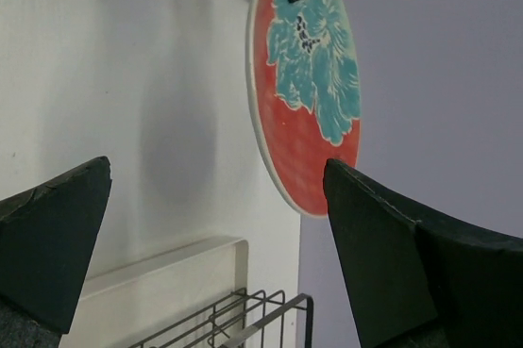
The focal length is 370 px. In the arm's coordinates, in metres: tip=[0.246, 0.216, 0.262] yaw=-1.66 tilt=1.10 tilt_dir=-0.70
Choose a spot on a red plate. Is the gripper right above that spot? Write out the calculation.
Red plate: pixel (306, 103)
Where the gripper would land: (5, 128)
Gap right in the picture: about 0.161 m
Gap up in the picture: about 0.022 m
Picture right, in the arm's axes = (cos(yaw), sin(yaw)) = (cos(-1.66), sin(-1.66)) = (-0.089, -0.996)
Picture up, in the arm's axes = (-sin(yaw), cos(yaw)) = (0.996, -0.089)
Move = gap right * picture right + gap up * picture up = 0.161 * (-0.089, -0.996) + 0.022 * (0.996, -0.089) = (0.008, -0.162) m
New position = tip + move = (0.246, 0.216) + (0.008, -0.162) = (0.254, 0.054) m
Distance to move = sqrt(0.008^2 + (-0.162)^2) = 0.162 m
Lined up (within 0.02 m)? 0.162 >= 0.02, so no
